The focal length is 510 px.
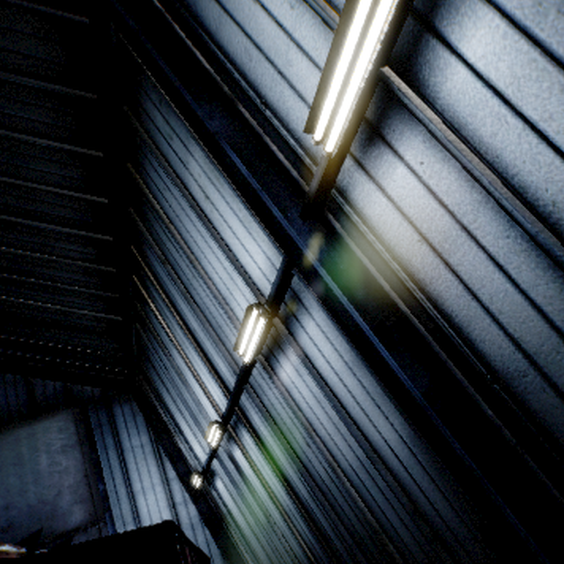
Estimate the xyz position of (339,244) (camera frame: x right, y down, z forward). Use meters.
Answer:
(0.64, -0.39, 5.56)

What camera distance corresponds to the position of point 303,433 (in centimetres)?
882

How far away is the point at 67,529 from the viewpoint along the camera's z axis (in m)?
17.3

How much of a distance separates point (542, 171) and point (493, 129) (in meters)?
0.47

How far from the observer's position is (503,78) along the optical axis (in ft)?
11.2

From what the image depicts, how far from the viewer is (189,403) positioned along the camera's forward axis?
15.2 metres

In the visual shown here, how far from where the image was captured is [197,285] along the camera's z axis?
1026 centimetres

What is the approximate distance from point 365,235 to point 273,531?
10.8 meters

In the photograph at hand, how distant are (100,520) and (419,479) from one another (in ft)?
49.6

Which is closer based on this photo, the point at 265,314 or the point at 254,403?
the point at 265,314

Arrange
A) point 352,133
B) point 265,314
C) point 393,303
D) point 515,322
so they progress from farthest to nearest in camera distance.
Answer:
point 265,314 → point 393,303 → point 352,133 → point 515,322

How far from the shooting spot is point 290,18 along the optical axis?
193 inches

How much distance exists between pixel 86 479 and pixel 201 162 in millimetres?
14936

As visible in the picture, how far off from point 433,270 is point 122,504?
17680 mm

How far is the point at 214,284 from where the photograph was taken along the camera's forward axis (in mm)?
9423

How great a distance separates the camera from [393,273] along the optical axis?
16.8 feet

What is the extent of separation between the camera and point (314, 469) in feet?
29.8

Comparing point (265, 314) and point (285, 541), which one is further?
point (285, 541)

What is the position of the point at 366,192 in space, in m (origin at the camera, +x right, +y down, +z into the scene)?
(0.84, -0.87, 4.98)

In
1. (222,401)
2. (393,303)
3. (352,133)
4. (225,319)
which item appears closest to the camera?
(352,133)

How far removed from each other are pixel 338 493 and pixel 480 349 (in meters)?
5.18

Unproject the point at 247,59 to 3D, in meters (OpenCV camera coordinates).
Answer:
(-0.37, -2.45, 5.74)

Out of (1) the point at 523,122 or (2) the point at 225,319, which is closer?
(1) the point at 523,122
